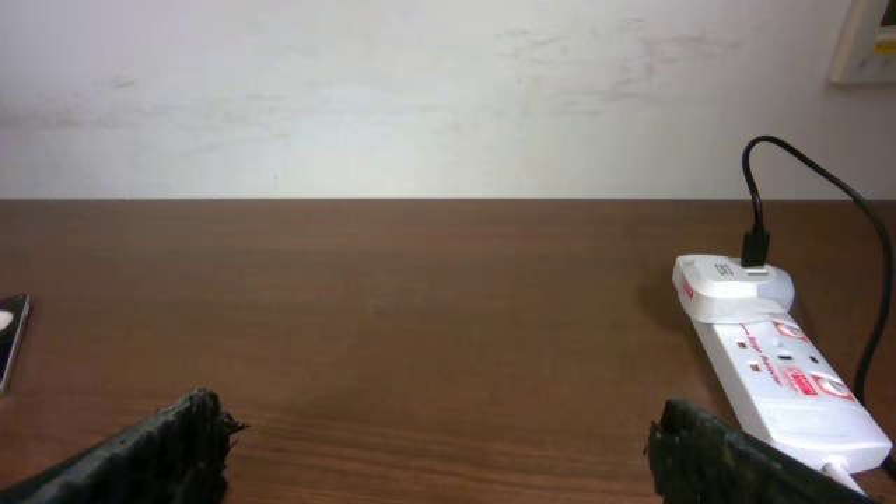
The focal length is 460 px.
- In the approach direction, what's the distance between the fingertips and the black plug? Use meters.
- 0.231 m
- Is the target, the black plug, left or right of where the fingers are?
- right
